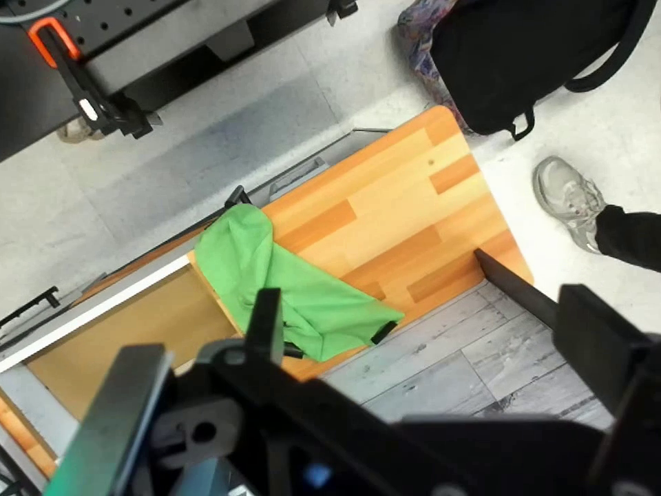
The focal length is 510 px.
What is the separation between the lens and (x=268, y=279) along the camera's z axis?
0.681 m

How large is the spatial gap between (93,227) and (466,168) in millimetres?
949

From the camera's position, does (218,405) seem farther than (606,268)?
No

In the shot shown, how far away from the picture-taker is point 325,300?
68.8 centimetres

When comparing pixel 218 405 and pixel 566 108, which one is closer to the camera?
pixel 218 405

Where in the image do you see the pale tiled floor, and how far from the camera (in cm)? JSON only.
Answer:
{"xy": [13, 213], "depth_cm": 121.1}

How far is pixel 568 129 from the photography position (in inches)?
48.20

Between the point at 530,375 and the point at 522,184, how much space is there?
86.3 cm

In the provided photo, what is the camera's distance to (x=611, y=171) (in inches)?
49.32

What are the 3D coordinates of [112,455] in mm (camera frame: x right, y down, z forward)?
(-35, 33, 81)

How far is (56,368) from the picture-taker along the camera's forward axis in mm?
794

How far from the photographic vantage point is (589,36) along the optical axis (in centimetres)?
99.9

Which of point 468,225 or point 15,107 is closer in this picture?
point 15,107

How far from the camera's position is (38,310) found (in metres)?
1.120

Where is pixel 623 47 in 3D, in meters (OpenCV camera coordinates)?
(0.577, -0.394, 0.991)

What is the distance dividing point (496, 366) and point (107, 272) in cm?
104.5

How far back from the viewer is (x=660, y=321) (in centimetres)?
134.6

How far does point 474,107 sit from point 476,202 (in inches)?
18.44
